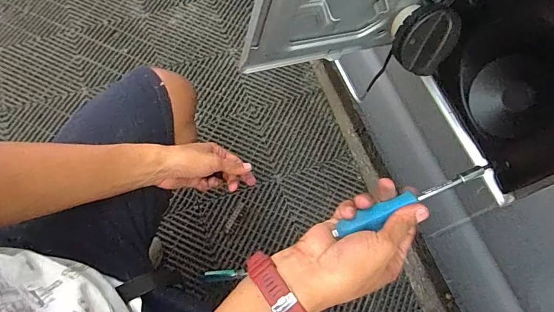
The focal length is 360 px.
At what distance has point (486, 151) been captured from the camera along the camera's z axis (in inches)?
14.78

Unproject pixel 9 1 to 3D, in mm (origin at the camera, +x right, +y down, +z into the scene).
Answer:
(-778, -449, 1095)

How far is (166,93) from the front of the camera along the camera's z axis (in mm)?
560

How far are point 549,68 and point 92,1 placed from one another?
1.179 meters

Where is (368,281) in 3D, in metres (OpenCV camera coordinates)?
(0.079, 0.107, 0.308)

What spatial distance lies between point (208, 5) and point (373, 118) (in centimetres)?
71.8

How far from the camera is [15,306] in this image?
13.15 inches

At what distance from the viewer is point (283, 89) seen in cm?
100.4

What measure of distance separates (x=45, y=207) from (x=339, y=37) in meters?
0.385

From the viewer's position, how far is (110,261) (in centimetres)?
53.2

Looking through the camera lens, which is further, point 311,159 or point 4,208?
point 311,159

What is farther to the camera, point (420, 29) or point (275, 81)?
point (275, 81)

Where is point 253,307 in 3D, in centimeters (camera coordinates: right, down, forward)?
(-2.0, 12.8, 31.0)

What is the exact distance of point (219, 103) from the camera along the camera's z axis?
0.980m

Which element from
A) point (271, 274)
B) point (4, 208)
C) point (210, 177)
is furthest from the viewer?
point (210, 177)

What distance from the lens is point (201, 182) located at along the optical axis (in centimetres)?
58.0

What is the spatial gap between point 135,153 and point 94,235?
0.479ft

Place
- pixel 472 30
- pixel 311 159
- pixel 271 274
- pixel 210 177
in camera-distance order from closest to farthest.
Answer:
pixel 271 274
pixel 472 30
pixel 210 177
pixel 311 159

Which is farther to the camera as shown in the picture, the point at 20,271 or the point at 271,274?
the point at 20,271

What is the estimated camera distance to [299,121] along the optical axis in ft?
3.190

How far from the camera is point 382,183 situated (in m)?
0.352

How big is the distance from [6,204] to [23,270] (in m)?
0.072

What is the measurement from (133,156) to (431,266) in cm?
69.6
